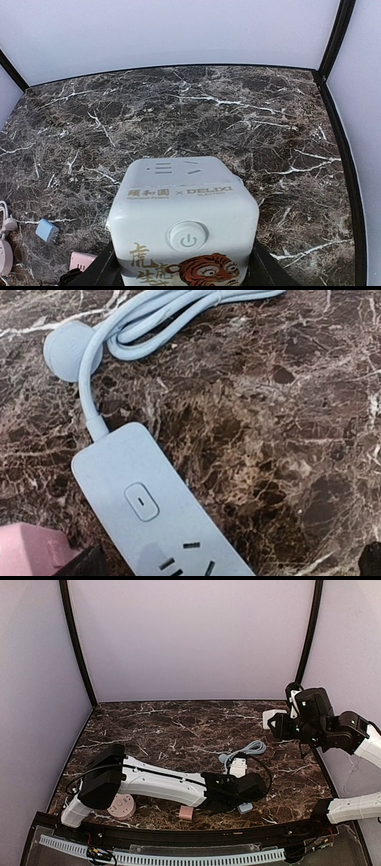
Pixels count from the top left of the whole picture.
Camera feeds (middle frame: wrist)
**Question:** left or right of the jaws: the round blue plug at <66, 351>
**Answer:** Left.

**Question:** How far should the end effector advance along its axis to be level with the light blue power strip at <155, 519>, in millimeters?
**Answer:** ~33mm.

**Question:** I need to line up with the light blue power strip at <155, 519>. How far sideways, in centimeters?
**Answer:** Left by 3.7cm.

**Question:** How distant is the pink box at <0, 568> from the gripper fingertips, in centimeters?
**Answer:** ~8.8cm.

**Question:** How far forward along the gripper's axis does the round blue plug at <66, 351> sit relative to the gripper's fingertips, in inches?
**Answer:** ~3.7in.

